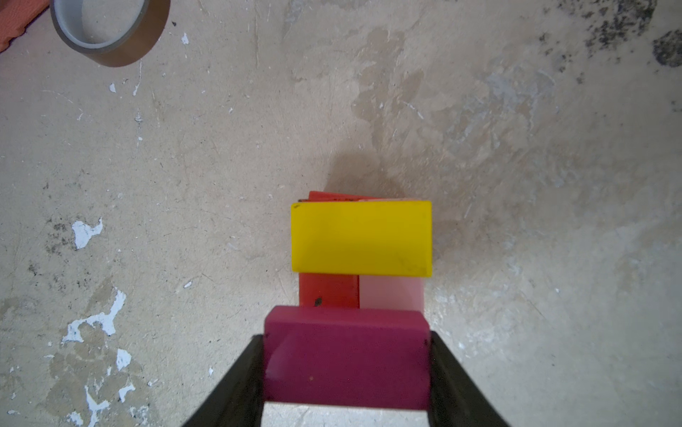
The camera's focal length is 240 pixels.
Judging by the photo, are the gripper fingertips left of the glossy yellow block seen at (362, 238) or right of it?
Left
To steer the gripper toward the glossy yellow block seen at (362, 238), which vertical direction in the image is correct?
Up
Looking at this shot, is the pale pink block seen at (391, 293) on the right side of the fingertips? Reply YES or NO.
YES
Does pushing the gripper 0.01 meters ahead make its fingertips overshoot the red block seen at (328, 291)? Reply YES or NO.
NO
